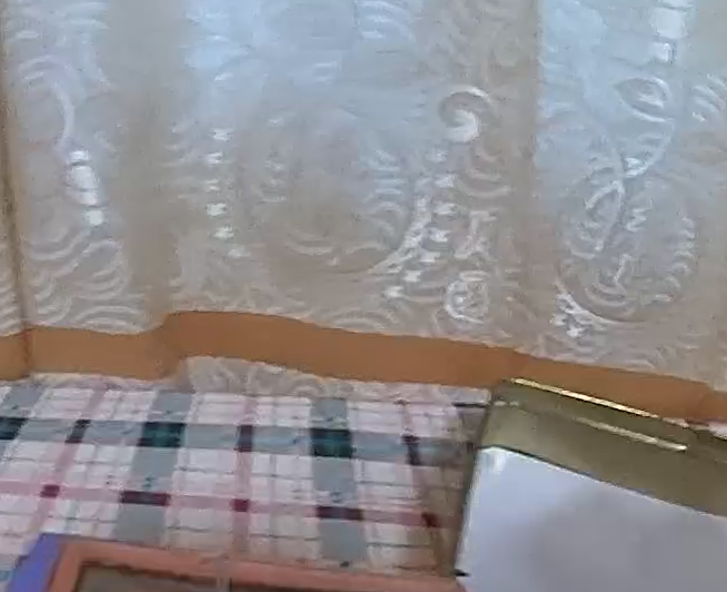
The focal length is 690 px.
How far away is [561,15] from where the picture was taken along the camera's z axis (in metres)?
0.34

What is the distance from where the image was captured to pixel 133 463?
0.971 feet

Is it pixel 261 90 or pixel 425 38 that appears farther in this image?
pixel 261 90

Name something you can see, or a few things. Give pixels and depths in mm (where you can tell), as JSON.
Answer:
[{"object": "lace curtain", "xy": [261, 77]}, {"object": "plaid tablecloth", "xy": [92, 444], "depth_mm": 307}]

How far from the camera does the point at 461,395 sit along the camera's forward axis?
404 mm

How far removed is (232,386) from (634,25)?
1.019 feet

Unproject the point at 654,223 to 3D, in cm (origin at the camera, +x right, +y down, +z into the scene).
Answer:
(17.1, -4.9, 37.5)

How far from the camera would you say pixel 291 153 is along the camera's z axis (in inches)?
14.07

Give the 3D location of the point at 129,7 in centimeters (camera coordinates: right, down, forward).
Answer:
(-10.6, -14.7, 30.1)

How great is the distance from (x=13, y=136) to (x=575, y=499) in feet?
1.07

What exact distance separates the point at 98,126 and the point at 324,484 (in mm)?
204

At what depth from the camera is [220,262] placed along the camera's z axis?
376mm

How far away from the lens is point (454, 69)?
32.7 cm

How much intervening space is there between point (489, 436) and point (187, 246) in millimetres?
192

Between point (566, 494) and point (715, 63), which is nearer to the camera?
point (566, 494)

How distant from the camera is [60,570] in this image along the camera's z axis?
99 mm

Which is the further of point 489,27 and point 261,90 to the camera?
point 261,90

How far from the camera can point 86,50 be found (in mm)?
287
